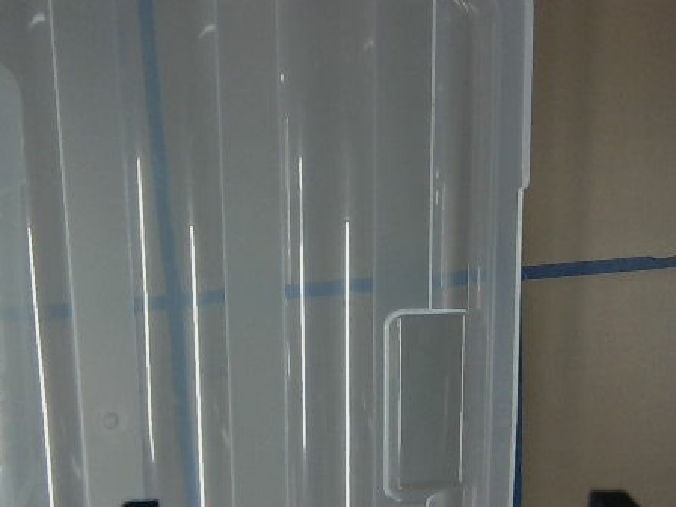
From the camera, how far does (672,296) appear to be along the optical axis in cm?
51.8

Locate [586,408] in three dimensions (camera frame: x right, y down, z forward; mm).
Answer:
(183, 114, 523)

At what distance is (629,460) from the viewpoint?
1.757 ft

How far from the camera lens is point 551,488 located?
53.1 cm

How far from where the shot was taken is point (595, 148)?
0.491m

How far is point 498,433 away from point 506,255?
80 millimetres

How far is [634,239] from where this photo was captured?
0.506 metres

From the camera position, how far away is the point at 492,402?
12.35 inches

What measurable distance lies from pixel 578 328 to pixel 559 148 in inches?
5.12

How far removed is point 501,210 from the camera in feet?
0.977

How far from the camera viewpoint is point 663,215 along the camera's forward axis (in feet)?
1.661

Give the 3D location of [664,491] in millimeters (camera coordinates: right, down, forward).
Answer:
(251, 183, 545)

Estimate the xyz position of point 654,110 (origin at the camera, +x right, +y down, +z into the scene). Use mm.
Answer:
(218, -99, 492)

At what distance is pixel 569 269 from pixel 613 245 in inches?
1.40

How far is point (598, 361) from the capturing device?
0.518m
